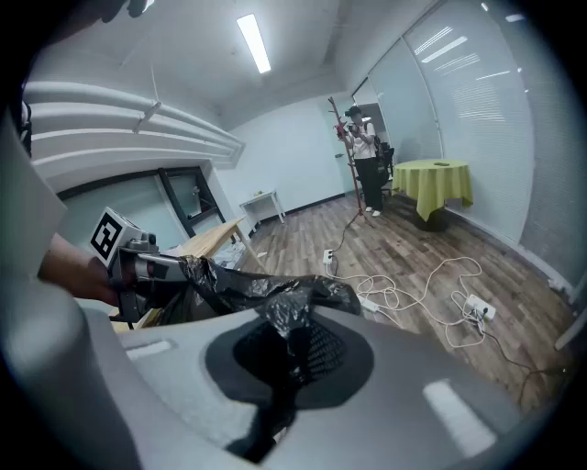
distance camera the point at [295, 216]
Answer in a sentence.
Along the camera's viewing axis, the point at [295, 216] is 3.32 m out.

Please report the distance between the lens and the point at [396, 197]. Answer in a sentence.
The z-distance from the camera to the point at [396, 197] is 2.25 m.

What's the straight distance from the point at [320, 254] over to the point at [295, 216]? Answer in a sentence.
Going straight from the point at [320, 254] to the point at [295, 216] covers 1.86 m.

distance from camera to the point at [271, 154]? Answer in a sentence.
The estimated depth of the point at [271, 154] from the camera is 3.02 m.

How far into the scene is the point at [172, 168], counting from the camera? Answer in a sentence.
The camera sees the point at [172, 168] at a depth of 1.63 m.

The point at [278, 159] vs the point at [226, 197], which is nearer the lens? Answer in a sentence.
Comparing how far the point at [278, 159] and the point at [226, 197] are from the camera, the nearer is the point at [226, 197].

How far into the scene is the point at [320, 254], counting from the camera? Tell me briefly.
The point at [320, 254] is at a depth of 1.62 m.

